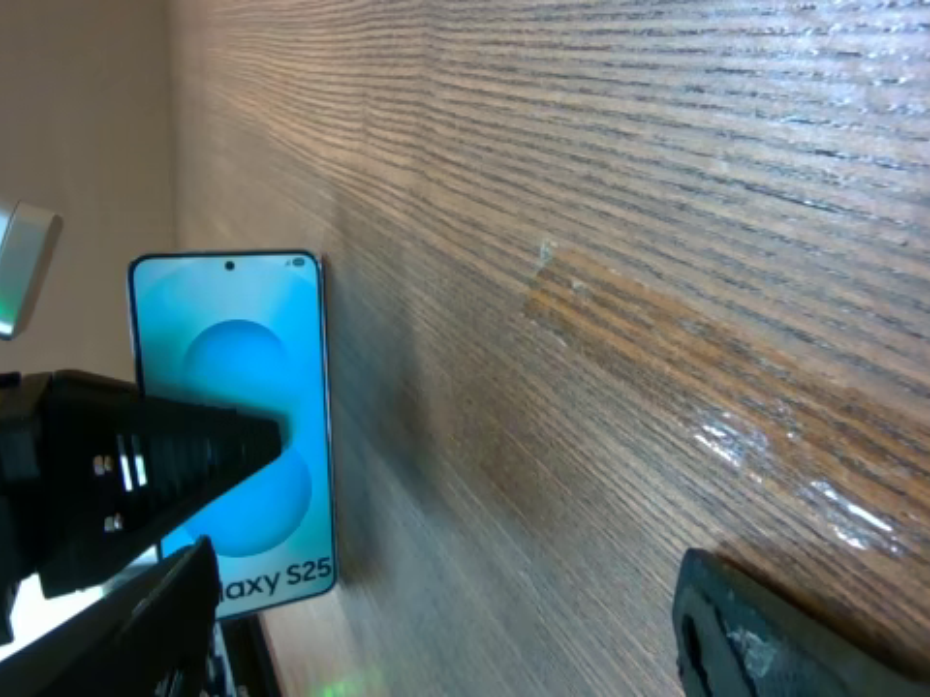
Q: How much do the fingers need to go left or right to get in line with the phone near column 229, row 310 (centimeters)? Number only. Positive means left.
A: 8.2
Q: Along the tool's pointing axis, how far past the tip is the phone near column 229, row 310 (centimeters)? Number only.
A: 14.3
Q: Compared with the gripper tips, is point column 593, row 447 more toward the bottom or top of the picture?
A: top
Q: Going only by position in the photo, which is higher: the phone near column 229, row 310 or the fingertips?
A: the phone near column 229, row 310
